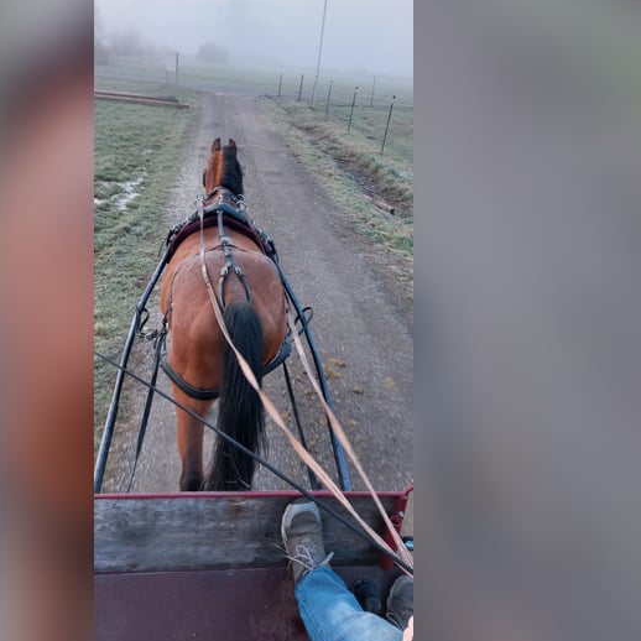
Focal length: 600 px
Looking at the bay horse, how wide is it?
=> 56 cm
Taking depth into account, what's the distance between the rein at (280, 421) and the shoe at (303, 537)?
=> 45 cm
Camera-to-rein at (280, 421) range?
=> 203 cm
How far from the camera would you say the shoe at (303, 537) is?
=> 213 cm
